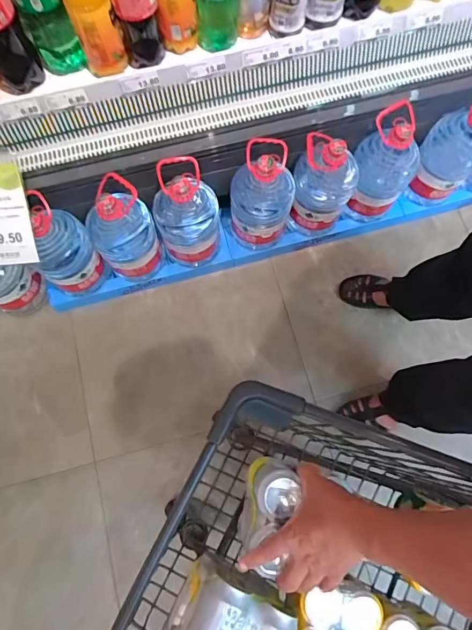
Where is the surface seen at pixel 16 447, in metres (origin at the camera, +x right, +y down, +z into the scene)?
(-0.551, 0.333, 1.053)

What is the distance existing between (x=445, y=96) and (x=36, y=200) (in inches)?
37.49

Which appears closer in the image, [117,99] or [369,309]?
[117,99]

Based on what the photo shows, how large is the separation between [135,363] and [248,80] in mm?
737

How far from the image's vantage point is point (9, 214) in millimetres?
846

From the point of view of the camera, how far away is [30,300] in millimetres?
1082

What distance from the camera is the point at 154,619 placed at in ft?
1.903

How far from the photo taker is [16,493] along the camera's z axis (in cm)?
103.3

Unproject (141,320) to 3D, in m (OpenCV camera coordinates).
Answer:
(-0.253, 0.015, 1.128)

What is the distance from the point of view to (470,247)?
79.7 cm

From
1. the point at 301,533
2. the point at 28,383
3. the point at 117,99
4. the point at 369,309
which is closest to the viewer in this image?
the point at 301,533

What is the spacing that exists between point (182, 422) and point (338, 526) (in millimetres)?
685

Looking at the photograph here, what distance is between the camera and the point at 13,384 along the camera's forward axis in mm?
1044

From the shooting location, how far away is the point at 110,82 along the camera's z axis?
90.2 centimetres

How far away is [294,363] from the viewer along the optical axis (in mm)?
1096

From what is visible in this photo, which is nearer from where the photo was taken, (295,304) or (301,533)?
(301,533)

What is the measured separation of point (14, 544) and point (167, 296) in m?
0.703

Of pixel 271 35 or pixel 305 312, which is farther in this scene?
pixel 305 312

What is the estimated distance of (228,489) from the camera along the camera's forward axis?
0.634m

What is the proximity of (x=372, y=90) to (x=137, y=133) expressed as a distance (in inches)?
22.48

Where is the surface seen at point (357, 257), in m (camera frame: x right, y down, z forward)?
(0.350, -0.166, 1.209)

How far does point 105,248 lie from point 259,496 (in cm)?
66.7

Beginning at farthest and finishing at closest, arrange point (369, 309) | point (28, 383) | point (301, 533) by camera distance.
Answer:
point (369, 309), point (28, 383), point (301, 533)
